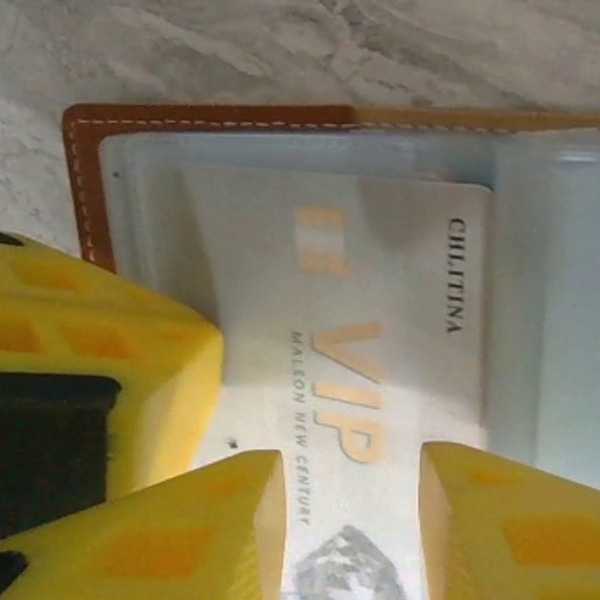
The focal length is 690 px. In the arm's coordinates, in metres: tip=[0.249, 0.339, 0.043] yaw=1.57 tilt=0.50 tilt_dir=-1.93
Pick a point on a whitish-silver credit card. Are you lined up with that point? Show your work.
Whitish-silver credit card: at (361, 289)
Spot straight below the gripper: (410, 403)
Offset right in the image ≈ -0.008 m
Offset up in the image ≈ 0.019 m
Image right, in the arm's axes = (cos(yaw), sin(yaw)) = (cos(1.57), sin(1.57)) = (0.001, 1.000)
Image up, in the arm's axes = (-sin(yaw), cos(yaw)) = (-1.000, 0.001)
Move = offset right × image right + offset up × image up = -0.008 × (0.001, 1.000) + 0.019 × (-1.000, 0.001) = (-0.019, -0.008) m
Goal = tip + move = (0.249, 0.339) + (-0.019, -0.008) = (0.230, 0.331) m
Distance to move = √((-0.019)² + (-0.008)²) = 0.021 m
Lined up (within 0.02 m)? 0.021 ≥ 0.02, so no
